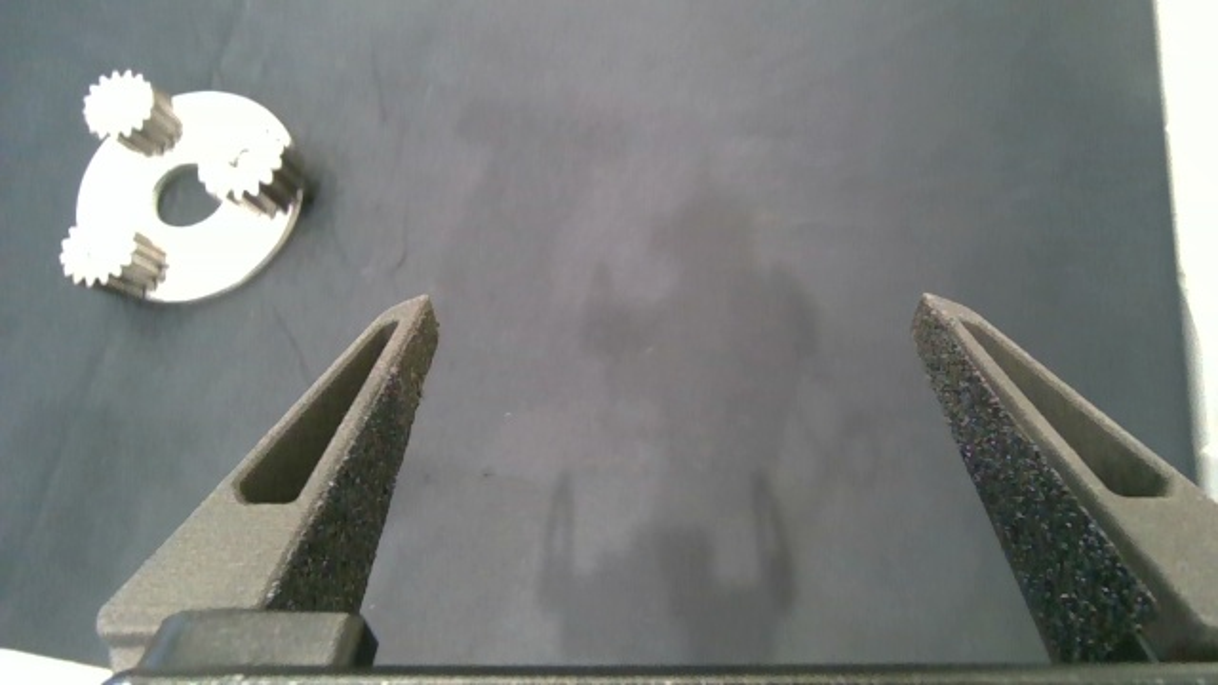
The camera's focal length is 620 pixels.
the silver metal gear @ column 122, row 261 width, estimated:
3.4 cm
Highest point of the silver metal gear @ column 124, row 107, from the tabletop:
3.7 cm
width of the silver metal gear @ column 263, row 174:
4.8 cm
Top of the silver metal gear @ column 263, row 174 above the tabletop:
3.7 cm
